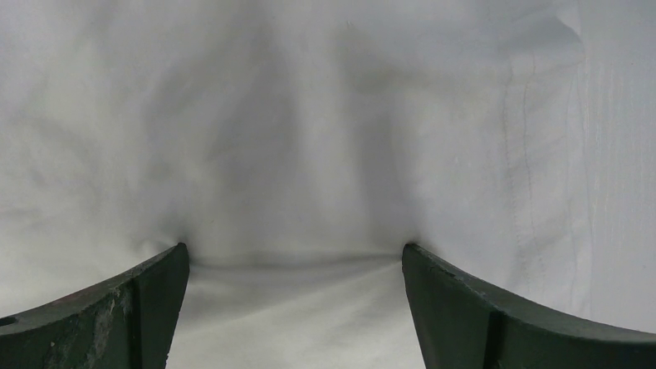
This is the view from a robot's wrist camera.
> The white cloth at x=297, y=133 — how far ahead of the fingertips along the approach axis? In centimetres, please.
2.4 centimetres.
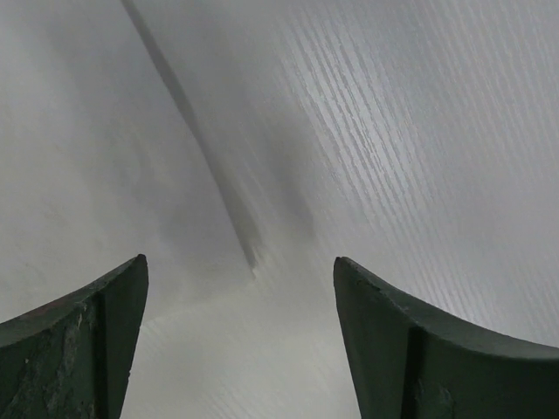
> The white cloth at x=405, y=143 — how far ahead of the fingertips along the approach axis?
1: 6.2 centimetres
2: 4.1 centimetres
2
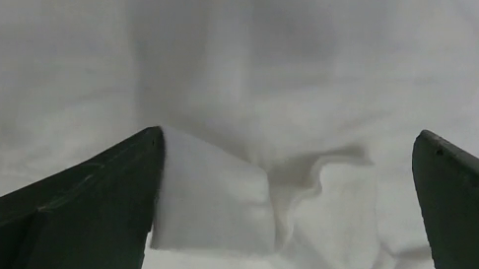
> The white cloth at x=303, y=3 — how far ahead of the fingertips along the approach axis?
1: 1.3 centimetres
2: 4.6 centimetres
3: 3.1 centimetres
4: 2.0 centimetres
2
